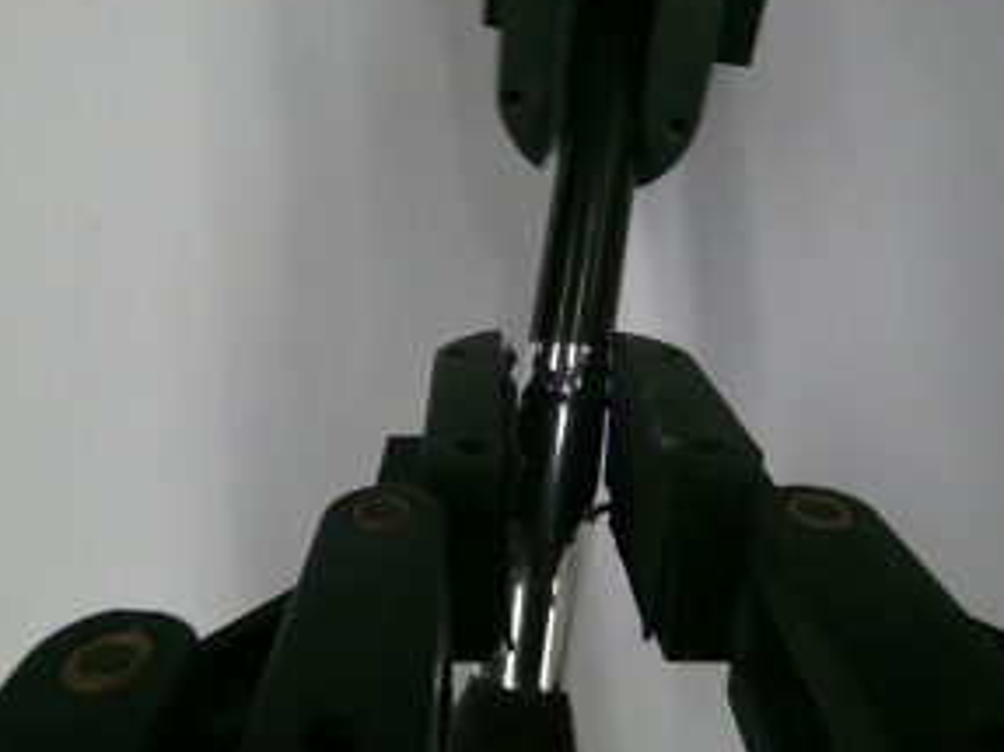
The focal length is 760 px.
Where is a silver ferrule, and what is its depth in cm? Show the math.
Position in the image: (561, 414)
Opposite edges: (529, 686), (571, 343)
Size in pixels = sqrt((571 - 529)^2 + (686 - 343)^2) = 346 px
True size ≈ 4.2 cm
Depth = focal length * true size / size in pixels = 760 * 4.2 / 346 = 9.2 cm
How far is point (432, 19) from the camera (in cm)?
16.4
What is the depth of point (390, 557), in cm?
6.5
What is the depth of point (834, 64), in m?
0.15
